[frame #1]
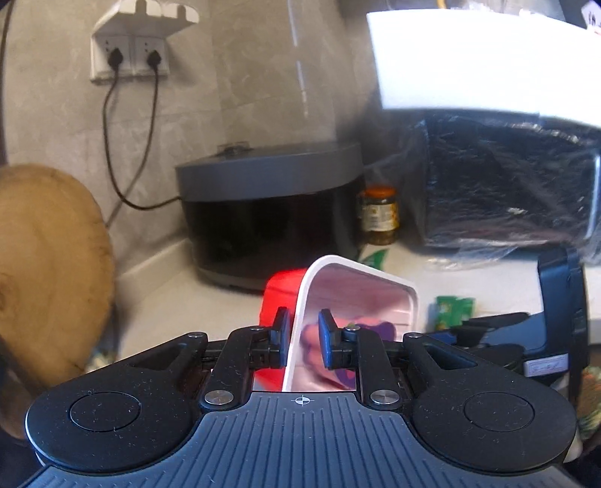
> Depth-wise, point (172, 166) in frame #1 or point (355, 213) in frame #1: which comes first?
It looks like point (355, 213) in frame #1 is nearer.
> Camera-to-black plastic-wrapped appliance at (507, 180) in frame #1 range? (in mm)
I'd estimate 359 mm.
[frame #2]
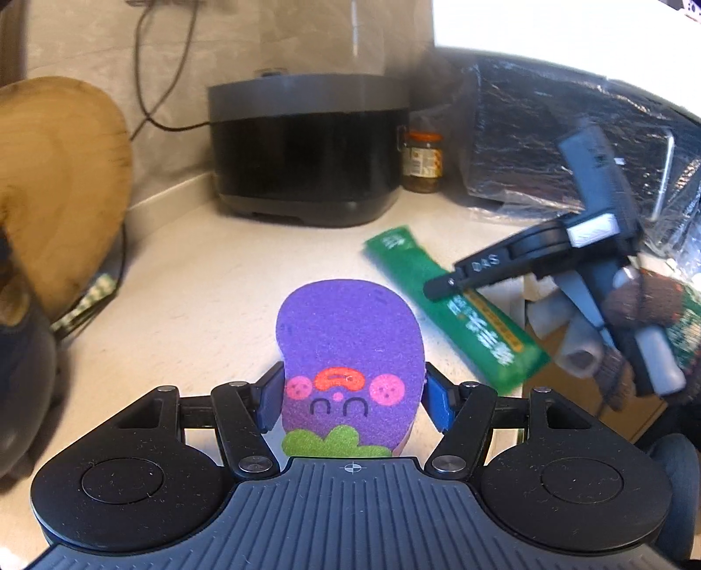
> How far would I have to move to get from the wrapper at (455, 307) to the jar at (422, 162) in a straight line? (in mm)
They're about 401 mm apart.
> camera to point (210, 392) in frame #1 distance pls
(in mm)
Its depth is about 62 mm.
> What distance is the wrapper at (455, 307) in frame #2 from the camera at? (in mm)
Somewhere near 265 mm.
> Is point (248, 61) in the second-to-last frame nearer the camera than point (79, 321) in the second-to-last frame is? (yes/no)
no
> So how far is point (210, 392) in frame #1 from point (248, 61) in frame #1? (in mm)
Around 745 mm.
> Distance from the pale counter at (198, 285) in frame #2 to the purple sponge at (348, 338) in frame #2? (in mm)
Estimated: 298 mm.
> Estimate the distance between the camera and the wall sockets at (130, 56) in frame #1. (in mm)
385 mm.
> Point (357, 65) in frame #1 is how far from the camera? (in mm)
Around 689 mm.
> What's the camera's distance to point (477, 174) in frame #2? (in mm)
494 mm or so.
